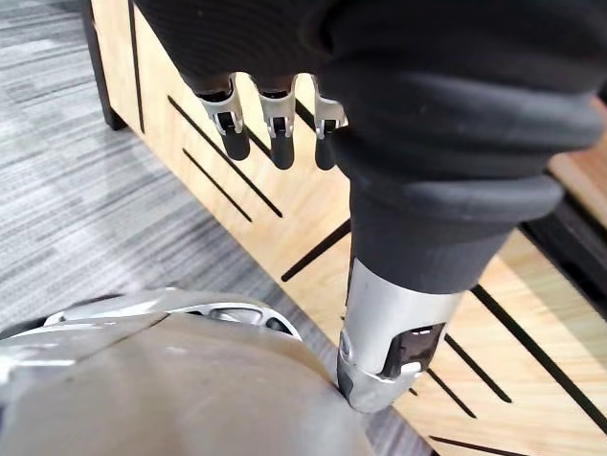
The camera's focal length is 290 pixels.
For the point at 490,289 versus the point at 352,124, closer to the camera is the point at 352,124.
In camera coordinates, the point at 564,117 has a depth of 0.046 metres.
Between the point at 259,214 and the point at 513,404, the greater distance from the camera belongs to the point at 259,214.
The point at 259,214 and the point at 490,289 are 0.376 metres apart.
